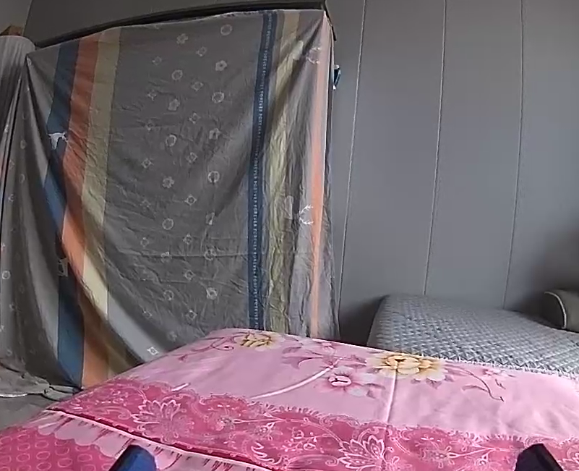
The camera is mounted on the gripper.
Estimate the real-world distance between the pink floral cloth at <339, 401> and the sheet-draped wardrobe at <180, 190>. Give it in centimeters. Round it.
About 132 cm.
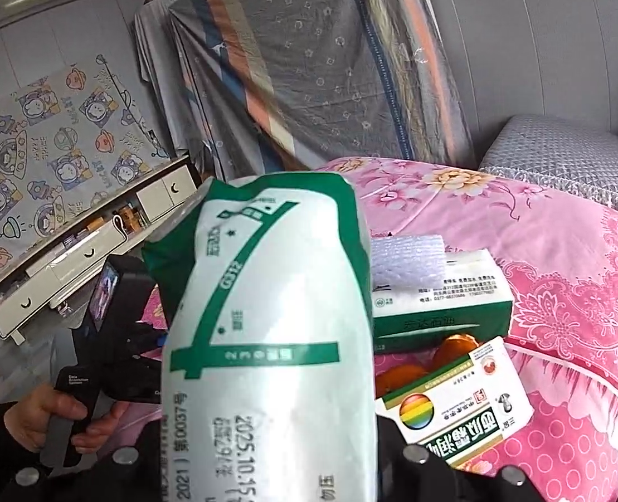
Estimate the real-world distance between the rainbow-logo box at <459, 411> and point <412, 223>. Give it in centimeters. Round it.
About 35 cm.
